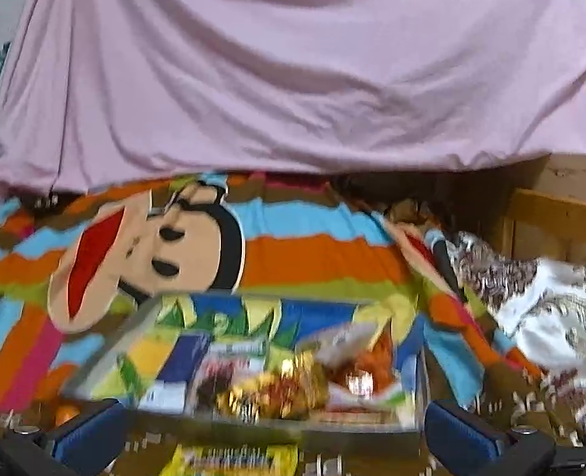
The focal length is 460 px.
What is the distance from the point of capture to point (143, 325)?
1.860 ft

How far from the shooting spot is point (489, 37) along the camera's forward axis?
692 mm

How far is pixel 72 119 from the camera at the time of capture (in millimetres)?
959

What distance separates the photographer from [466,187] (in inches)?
37.21

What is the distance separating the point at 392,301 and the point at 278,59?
20.01 inches

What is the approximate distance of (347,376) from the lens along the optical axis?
15.34 inches

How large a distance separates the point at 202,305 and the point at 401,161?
40.6cm

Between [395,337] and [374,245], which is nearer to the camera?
[395,337]

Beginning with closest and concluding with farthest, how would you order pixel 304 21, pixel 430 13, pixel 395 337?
pixel 395 337
pixel 430 13
pixel 304 21

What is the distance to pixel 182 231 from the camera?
0.71m

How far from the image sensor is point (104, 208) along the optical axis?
75.3 cm

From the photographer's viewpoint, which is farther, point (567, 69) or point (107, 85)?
point (107, 85)

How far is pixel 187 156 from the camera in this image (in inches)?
33.34

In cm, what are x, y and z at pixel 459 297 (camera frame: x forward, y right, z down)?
(54.4, 20.6, 7.0)

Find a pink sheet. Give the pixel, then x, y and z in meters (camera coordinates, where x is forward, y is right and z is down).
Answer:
(302, 50), at (0.804, 0.020, -0.346)

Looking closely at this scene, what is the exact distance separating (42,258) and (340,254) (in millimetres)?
465

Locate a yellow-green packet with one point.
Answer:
(228, 467)

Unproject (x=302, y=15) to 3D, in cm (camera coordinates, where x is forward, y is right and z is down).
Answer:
(81.7, 2.2, -42.8)

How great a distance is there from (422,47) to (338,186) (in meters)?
0.29
